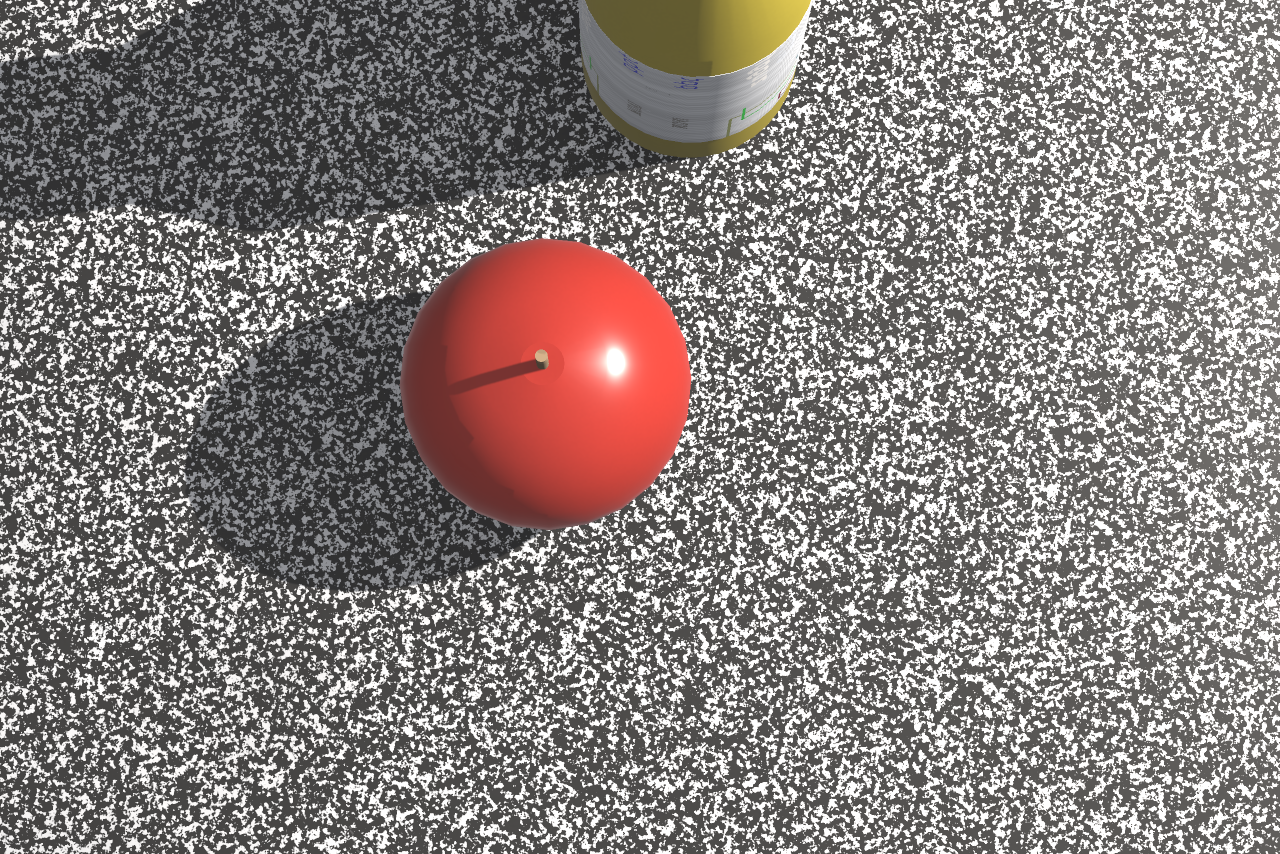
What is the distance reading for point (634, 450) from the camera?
23.04 inches

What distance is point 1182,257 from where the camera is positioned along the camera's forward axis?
639 millimetres

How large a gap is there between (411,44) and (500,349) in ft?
0.325

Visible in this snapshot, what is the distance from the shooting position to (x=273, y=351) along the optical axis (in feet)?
2.081

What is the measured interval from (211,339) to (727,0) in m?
0.157

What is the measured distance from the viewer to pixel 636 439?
58.5 cm

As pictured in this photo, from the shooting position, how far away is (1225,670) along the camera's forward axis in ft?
2.056

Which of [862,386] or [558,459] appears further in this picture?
[862,386]

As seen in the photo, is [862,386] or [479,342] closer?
[479,342]

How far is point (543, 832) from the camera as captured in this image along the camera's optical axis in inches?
24.44

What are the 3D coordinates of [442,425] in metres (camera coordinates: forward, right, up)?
(0.584, -0.040, 0.000)

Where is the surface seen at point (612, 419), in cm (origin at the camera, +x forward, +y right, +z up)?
(58.0, -0.6, 0.2)

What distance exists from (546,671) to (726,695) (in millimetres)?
40

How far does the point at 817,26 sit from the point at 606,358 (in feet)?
0.366

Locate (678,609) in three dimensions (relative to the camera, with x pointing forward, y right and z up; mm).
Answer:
(627, 8, -40)

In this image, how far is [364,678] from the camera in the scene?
625 mm

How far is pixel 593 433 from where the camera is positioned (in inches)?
22.80

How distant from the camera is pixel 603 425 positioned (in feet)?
1.901

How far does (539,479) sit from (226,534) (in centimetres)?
8.6

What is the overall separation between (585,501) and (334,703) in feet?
0.262
